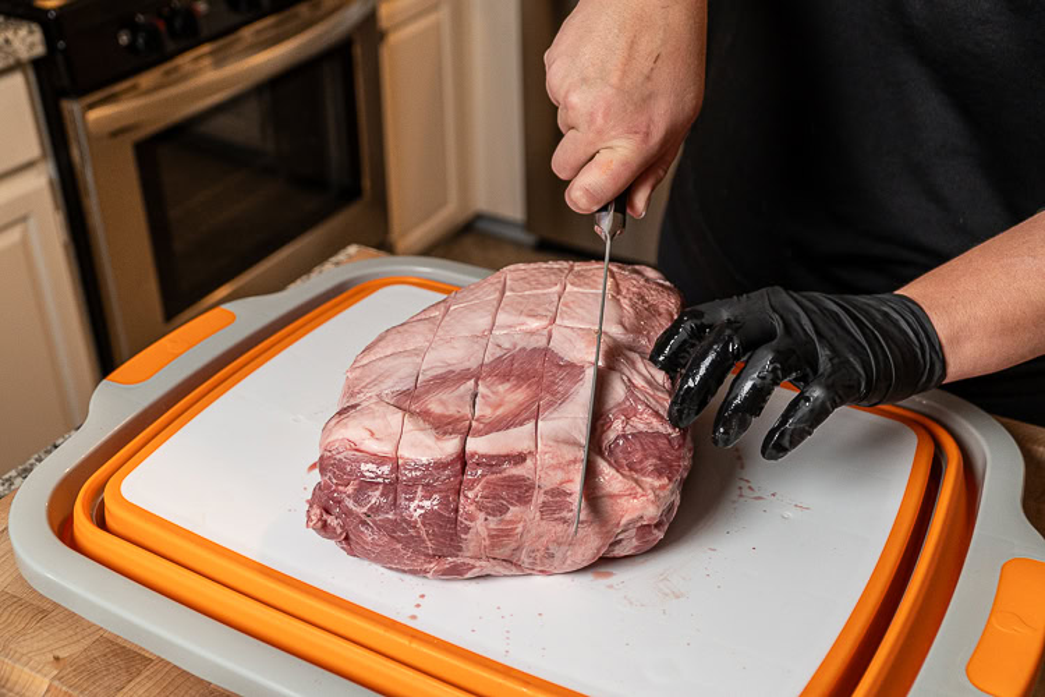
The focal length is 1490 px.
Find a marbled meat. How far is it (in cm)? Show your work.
Location: (506, 430)
Endpoints: (308, 524), (679, 307)
Size in the image = sqrt((679 - 308)**2 + (524 - 307)**2) = 430 px
Real size ~ 26.1 cm
Depth = focal length * real size / size in the image = 1490 * 26.1 / 430 = 90.4 cm
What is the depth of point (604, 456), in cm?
90.3
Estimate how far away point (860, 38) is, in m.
1.084
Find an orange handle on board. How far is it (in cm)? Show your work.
Location: (172, 346)
Endpoints: (109, 381), (230, 310)
Size in the image = sqrt((230 - 109)**2 + (381 - 310)**2) = 140 px
Real size ~ 10.2 cm
Depth = focal length * real size / size in the image = 1490 * 10.2 / 140 = 108.6 cm
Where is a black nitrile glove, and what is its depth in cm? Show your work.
Location: (800, 357)
Endpoints: (661, 368), (939, 346)
Size in the image = sqrt((939 - 661)**2 + (368 - 346)**2) = 279 px
Real size ~ 16.8 cm
Depth = focal length * real size / size in the image = 1490 * 16.8 / 279 = 89.7 cm
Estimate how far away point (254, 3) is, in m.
1.657
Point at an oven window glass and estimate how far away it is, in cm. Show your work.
Location: (250, 177)
Endpoints: (158, 264), (353, 77)
Size in the image = sqrt((353 - 158)**2 + (264 - 77)**2) = 270 px
Real size ~ 32.4 cm
Depth = focal length * real size / size in the image = 1490 * 32.4 / 270 = 178.8 cm
